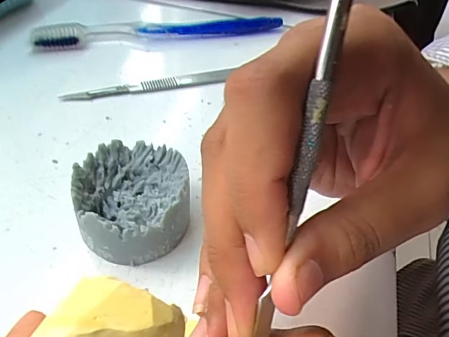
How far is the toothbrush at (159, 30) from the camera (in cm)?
31.5
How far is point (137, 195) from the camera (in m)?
0.173
